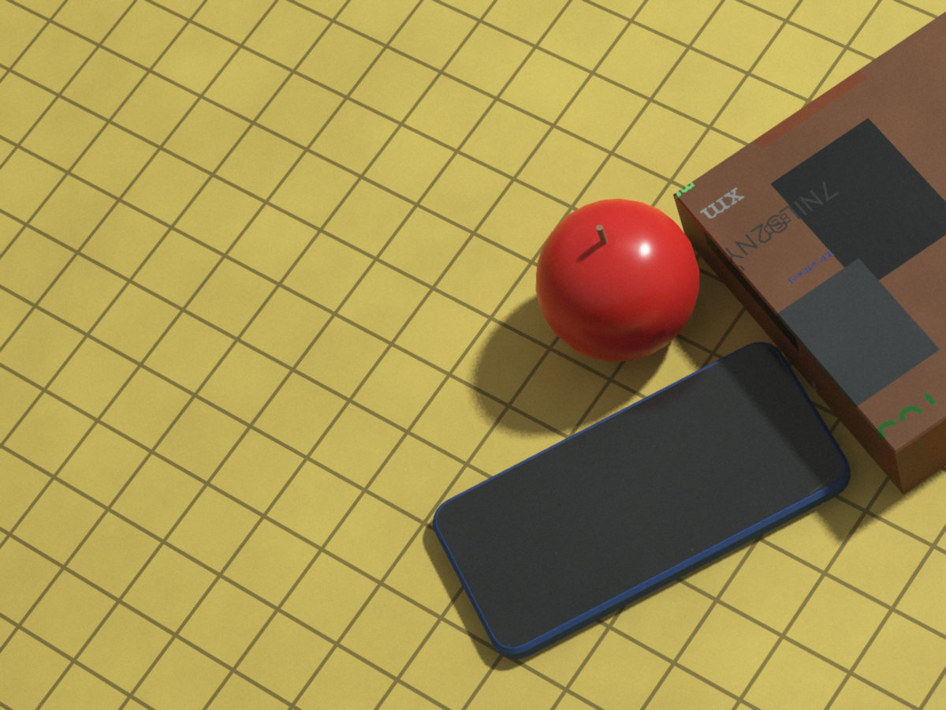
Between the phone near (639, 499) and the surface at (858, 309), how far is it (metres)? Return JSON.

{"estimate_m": 0.107}

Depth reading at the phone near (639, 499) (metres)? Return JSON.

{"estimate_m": 1.114}

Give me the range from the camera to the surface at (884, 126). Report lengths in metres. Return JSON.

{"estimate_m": 1.139}

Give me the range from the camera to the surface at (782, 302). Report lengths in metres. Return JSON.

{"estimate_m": 1.111}

